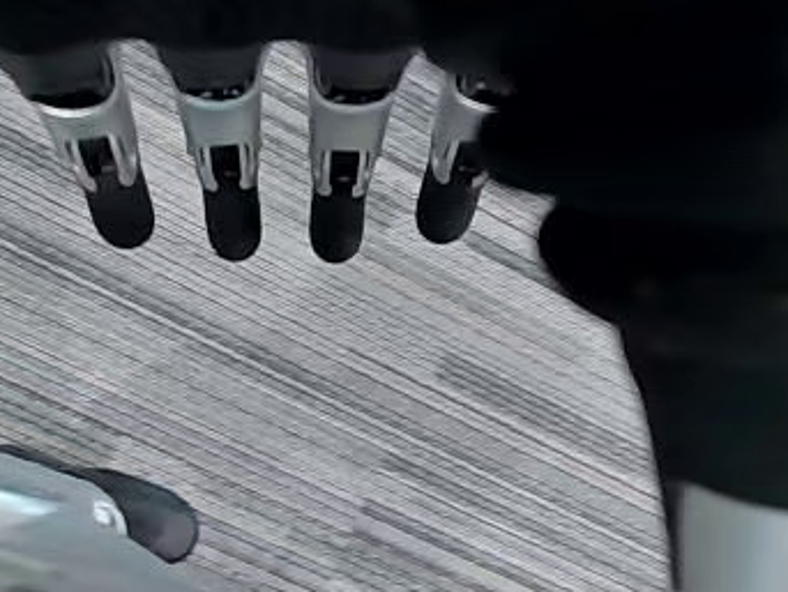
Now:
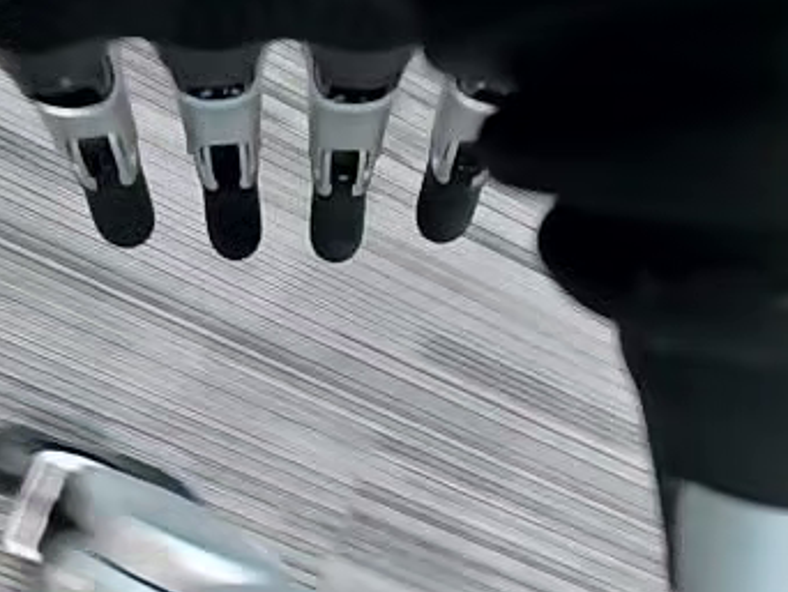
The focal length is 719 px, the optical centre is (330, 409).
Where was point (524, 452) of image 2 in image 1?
[530, 477]
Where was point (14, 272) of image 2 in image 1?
[31, 283]
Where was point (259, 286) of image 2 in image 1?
[273, 304]
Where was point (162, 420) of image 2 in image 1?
[172, 434]
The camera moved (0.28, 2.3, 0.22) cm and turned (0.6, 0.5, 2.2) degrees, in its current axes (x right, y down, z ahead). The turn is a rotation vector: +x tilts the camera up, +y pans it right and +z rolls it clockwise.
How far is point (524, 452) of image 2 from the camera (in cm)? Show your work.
Match in image 1: (530, 477)
Lens distortion: small
Corrected for the turn = (530, 477) rotated by (-0.6, -0.5, -2.2) degrees = (526, 477)
Shift in y = 477 - 452 = 25 px
Pixels from centre = 477 - 409 = 68 px
Depth = (focal length · move down - pixels from centre · move ahead) / shift = (719 · 2.3 - 68 · 0.22) / 25 = (1653.7 - 14.96) / 25 = 1638.74 / 25 = 65.5 cm
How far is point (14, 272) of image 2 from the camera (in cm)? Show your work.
Match in image 1: (31, 283)
Lens distortion: small
Corrected for the turn = (31, 283) rotated by (-0.6, -0.5, -2.2) degrees = (20, 302)
Shift in y = 302 - 272 = 30 px
Pixels from centre = 302 - 409 = -107 px
Depth = (focal length · move down - pixels from centre · move ahead) / shift = (719 · 2.3 - (-107) · 0.22) / 30 = (1653.7 - (-23.54)) / 30 = 1677.24 / 30 = 55.9 cm
